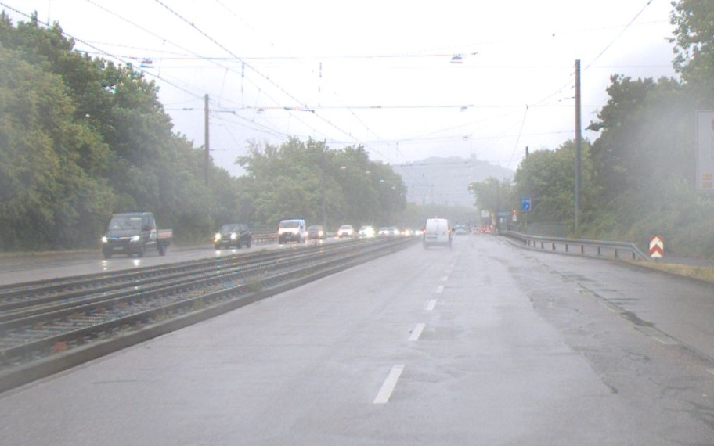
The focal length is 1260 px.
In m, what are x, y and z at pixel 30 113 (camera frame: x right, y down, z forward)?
(-17.93, -5.75, 72.77)

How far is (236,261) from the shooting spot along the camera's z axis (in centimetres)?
5236

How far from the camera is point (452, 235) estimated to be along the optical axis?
7591 centimetres

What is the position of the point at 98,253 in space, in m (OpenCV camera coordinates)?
(-15.96, 1.81, 81.31)

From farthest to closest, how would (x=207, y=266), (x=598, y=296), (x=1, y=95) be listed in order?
(x=1, y=95) > (x=207, y=266) > (x=598, y=296)

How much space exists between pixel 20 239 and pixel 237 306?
53.3 m

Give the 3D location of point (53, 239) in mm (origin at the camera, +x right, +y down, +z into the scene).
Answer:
(-17425, 936, 76091)

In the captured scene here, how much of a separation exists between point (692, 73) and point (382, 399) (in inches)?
1246

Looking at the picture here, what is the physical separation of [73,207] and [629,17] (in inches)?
1852

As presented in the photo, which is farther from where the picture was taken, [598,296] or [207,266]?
[207,266]

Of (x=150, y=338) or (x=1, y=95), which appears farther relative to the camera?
(x=1, y=95)

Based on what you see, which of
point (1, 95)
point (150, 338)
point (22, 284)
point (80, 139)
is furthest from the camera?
point (80, 139)

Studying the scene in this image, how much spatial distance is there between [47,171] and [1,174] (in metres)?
4.68

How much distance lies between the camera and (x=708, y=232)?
52.7m

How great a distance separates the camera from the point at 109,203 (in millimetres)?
79508

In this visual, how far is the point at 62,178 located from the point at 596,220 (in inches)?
1255

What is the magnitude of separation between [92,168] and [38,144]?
1149 centimetres

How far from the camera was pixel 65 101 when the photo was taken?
77502 mm

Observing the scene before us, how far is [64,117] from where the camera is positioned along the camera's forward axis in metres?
76.8

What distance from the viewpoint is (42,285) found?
1278 inches

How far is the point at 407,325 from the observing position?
19.2 meters

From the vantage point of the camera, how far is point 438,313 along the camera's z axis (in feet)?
72.3

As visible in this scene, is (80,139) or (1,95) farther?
(80,139)
